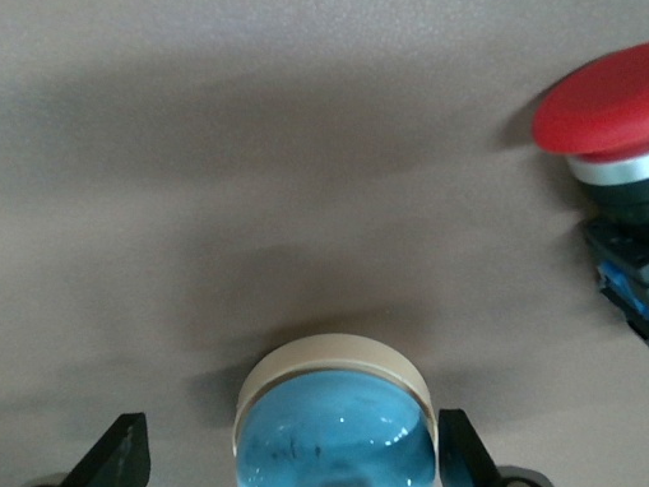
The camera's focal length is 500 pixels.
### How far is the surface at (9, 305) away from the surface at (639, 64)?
Approximately 176 mm.

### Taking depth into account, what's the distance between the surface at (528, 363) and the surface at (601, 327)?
Approximately 24 mm.

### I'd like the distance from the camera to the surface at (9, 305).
Approximately 146 mm.

